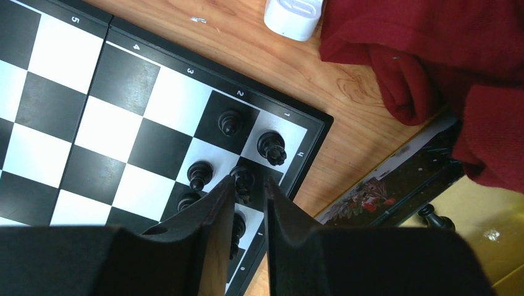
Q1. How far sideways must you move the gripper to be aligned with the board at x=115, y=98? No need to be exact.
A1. Left by 8 cm

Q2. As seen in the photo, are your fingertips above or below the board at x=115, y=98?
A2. Below

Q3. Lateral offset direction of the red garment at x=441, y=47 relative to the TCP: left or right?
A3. Right

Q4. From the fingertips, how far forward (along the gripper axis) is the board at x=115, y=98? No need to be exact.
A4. About 4 cm

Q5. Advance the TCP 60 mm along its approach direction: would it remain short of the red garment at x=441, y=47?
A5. No

